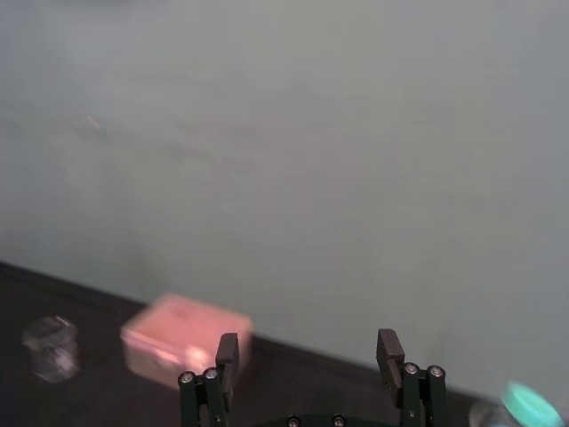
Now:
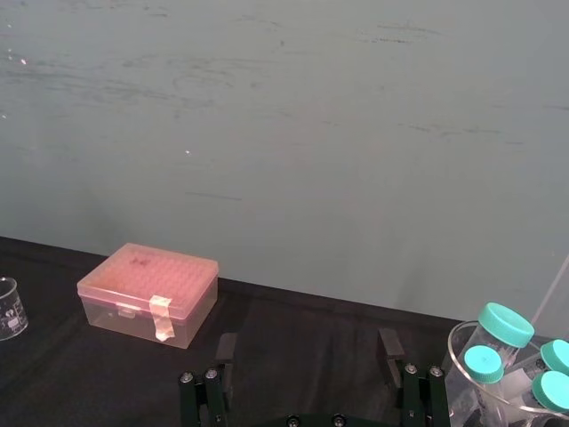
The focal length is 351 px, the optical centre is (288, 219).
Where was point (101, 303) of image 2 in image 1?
[141, 348]
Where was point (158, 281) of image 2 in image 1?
[194, 332]
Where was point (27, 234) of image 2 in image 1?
[75, 274]
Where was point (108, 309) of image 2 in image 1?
[147, 354]
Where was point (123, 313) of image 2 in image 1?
[160, 360]
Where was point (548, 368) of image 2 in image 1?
out of view
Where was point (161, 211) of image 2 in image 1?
[198, 261]
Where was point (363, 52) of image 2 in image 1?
[394, 127]
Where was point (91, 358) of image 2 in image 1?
[128, 402]
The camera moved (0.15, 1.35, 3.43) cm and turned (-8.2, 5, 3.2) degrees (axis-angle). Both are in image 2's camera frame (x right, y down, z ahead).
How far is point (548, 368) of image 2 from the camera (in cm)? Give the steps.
In image 1: out of view, so can't triangulate
Estimated depth ≈ 23.2 cm
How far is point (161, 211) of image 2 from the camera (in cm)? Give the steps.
In image 1: (198, 261)
Lens distortion: small
Without the rotation = (198, 261) rotated by (8.2, -5, -3.2) degrees = (167, 217)
Parallax in x = 167 - 161 = 6 px, too small to triangulate
Estimated depth ≈ 76.6 cm
